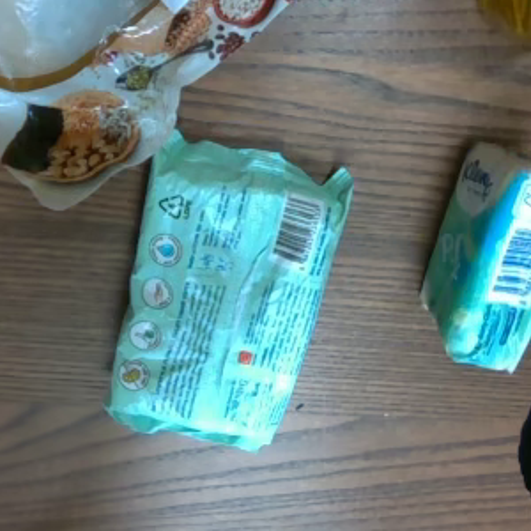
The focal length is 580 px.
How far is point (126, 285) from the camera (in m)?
0.249
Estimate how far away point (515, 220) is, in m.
0.189
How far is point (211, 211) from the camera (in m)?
0.215
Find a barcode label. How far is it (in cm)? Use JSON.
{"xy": [301, 220], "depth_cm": 21.8}
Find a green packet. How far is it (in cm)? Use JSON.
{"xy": [243, 222], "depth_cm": 21.7}
